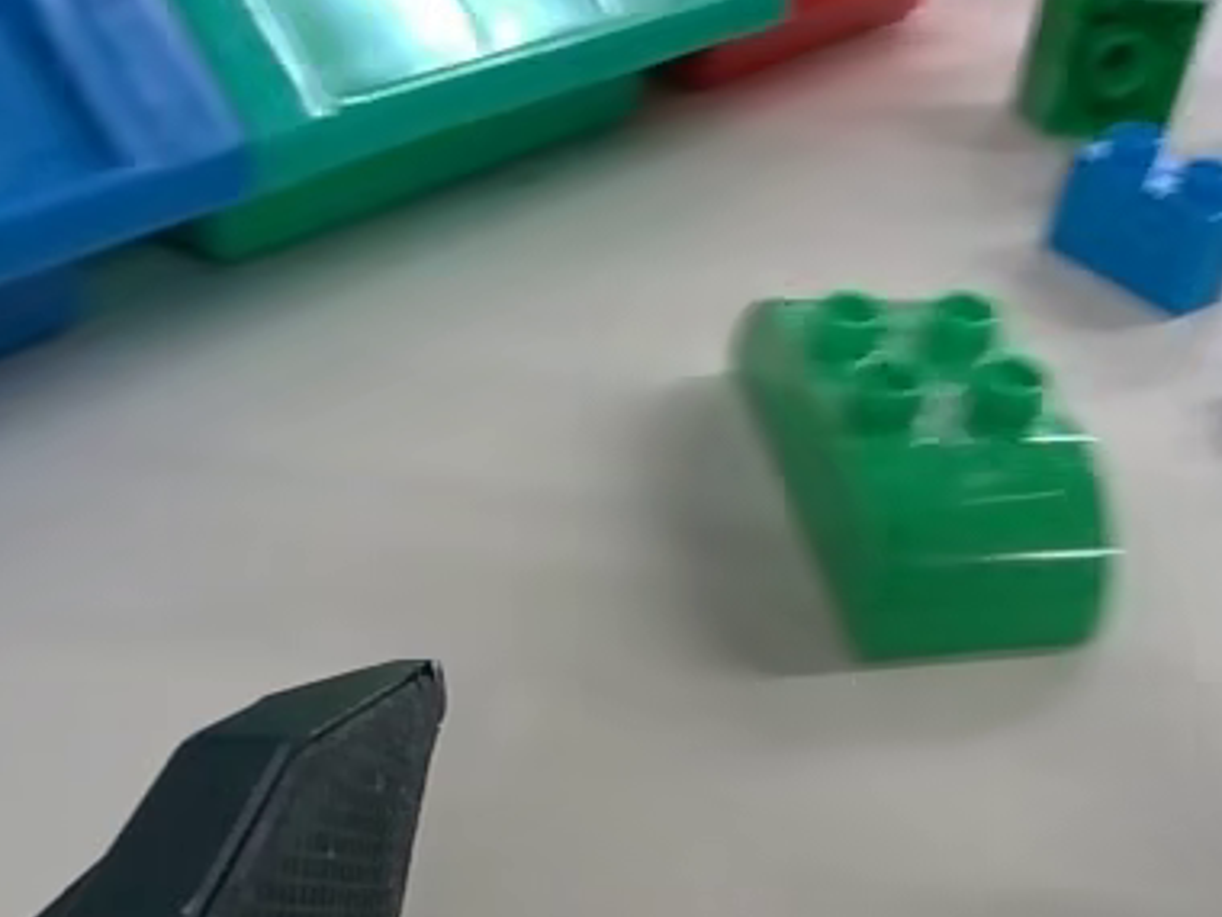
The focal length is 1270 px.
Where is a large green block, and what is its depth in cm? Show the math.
Pixel: (924, 471)
Endpoints: (799, 525), (1062, 412)
Apparent size = √((1062 − 799)² + (525 − 412)²) = 286 px
Real size ≈ 3.5 cm
Depth = focal length × real size / apparent size = 1270 × 3.5 / 286 = 15.5 cm
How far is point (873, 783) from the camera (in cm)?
13.4
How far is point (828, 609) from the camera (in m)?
0.154
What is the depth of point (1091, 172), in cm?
22.8
